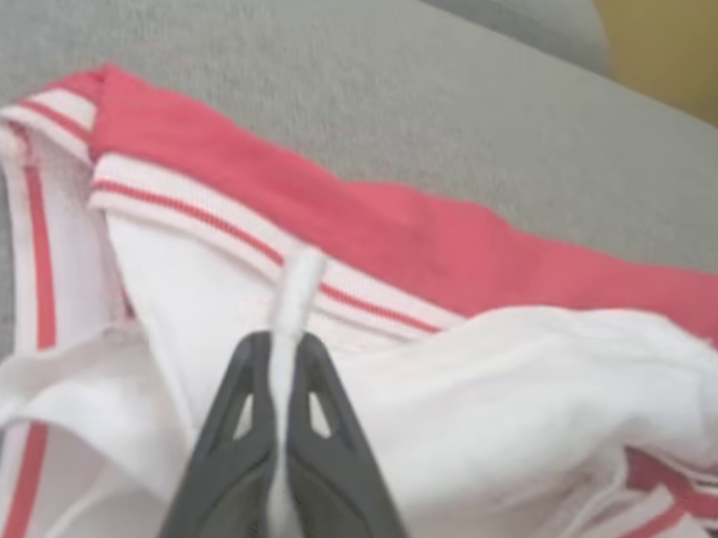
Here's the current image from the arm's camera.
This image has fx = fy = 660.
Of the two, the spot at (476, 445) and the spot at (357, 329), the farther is the spot at (357, 329).
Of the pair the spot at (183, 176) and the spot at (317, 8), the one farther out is the spot at (317, 8).
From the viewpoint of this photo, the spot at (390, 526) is 7.0 centimeters away.
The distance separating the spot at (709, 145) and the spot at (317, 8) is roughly 26.6 centimeters.
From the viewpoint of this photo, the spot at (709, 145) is 42.0 centimeters away.
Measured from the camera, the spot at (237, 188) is 15.1 centimeters away.
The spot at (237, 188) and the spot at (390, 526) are 9.8 centimeters apart.
